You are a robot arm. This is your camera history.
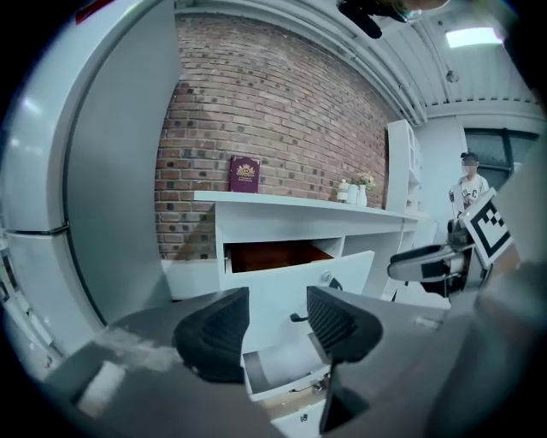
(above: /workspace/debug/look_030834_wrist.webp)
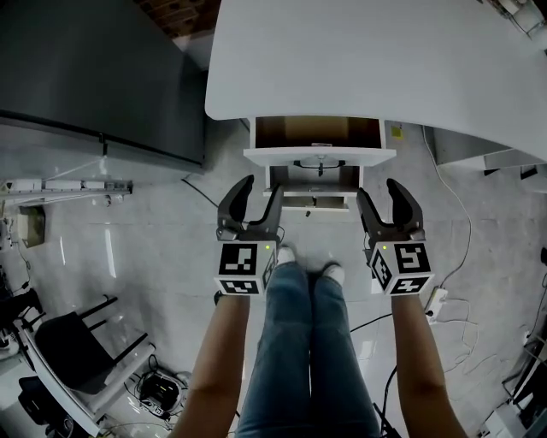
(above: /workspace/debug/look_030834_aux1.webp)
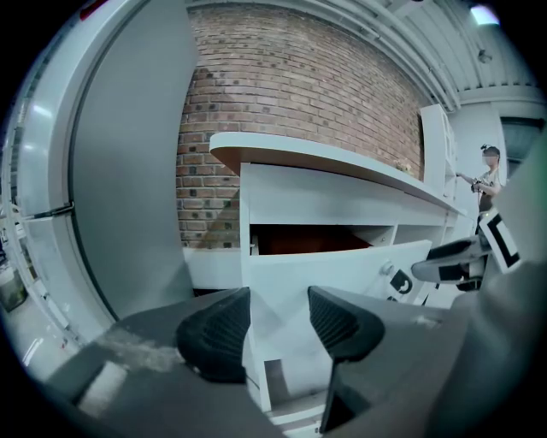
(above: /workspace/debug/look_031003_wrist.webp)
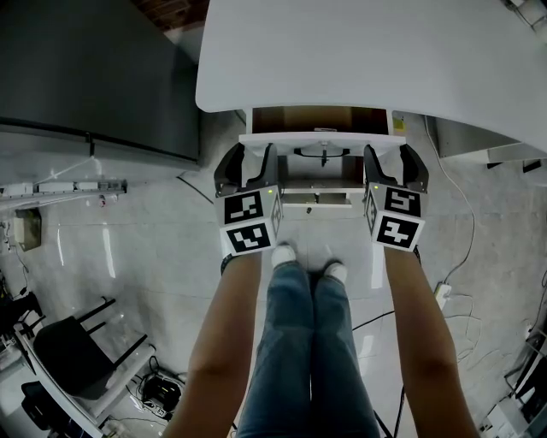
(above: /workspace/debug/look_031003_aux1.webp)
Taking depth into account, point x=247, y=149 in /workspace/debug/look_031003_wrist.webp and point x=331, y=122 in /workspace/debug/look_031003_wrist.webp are 86 cm apart.
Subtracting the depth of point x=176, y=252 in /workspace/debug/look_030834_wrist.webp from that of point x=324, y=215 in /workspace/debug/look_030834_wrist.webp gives -35 cm.
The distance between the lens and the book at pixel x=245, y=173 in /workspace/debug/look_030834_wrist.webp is 67 cm.
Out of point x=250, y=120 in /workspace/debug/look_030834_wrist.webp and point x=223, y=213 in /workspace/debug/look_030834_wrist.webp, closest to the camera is point x=223, y=213 in /workspace/debug/look_030834_wrist.webp.
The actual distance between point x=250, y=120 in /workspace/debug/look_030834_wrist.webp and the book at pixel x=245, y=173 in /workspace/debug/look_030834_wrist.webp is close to 35 cm.
